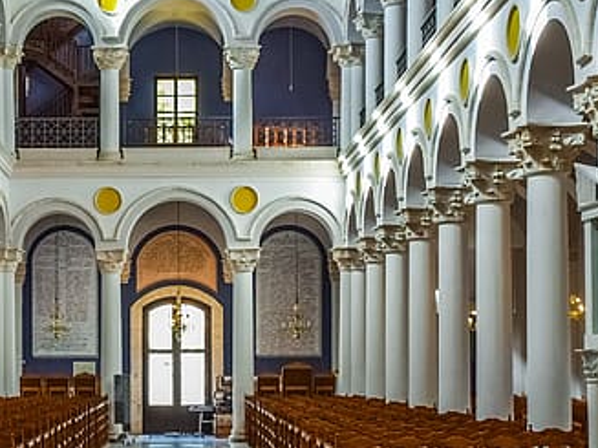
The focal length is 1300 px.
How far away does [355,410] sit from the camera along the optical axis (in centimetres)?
1853

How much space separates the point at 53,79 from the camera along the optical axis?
34.4 meters

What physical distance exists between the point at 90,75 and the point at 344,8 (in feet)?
26.3

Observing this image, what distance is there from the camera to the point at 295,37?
34.4 m

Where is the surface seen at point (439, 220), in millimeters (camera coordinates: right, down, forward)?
(2152, -38, 20530)

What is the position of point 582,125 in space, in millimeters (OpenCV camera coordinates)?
(3139, -1082, 15111)

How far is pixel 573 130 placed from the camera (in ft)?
49.5

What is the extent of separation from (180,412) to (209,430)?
184 cm

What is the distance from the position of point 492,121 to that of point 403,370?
7.63 meters

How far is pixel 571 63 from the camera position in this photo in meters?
14.8

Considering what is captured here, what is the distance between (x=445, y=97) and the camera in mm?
19264

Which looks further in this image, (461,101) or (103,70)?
(103,70)

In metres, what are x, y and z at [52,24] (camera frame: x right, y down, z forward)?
(-6.35, -5.12, 33.35)

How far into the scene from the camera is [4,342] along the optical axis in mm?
29796

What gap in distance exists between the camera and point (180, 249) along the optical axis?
34.7 metres

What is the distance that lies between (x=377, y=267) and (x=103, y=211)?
7.11 meters

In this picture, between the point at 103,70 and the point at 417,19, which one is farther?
the point at 103,70

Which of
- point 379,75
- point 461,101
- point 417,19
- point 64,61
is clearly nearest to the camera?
point 461,101

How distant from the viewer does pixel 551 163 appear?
49.3ft

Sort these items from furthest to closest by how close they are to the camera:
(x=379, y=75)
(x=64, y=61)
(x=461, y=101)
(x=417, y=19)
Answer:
(x=64, y=61)
(x=379, y=75)
(x=417, y=19)
(x=461, y=101)

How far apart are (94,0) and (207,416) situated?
10552 mm

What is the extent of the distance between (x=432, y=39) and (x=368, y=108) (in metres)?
7.08
